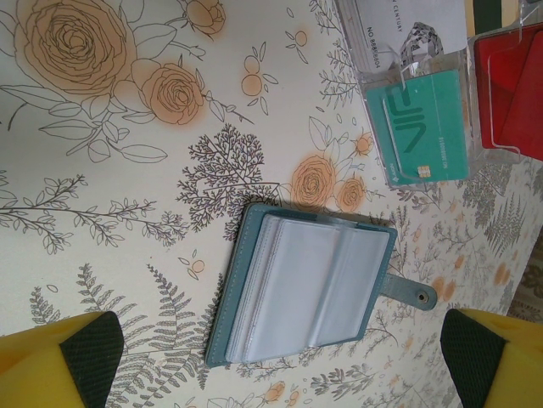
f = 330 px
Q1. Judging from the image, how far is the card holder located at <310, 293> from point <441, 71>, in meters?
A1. 0.163 m

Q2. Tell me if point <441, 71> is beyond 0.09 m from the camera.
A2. Yes

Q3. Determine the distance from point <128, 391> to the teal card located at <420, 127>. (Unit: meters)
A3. 0.241 m

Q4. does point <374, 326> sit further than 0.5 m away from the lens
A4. No

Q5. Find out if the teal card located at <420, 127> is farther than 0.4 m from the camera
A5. No

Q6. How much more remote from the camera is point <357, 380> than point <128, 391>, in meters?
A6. 0.150 m

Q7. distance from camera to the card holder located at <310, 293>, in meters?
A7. 0.227 m

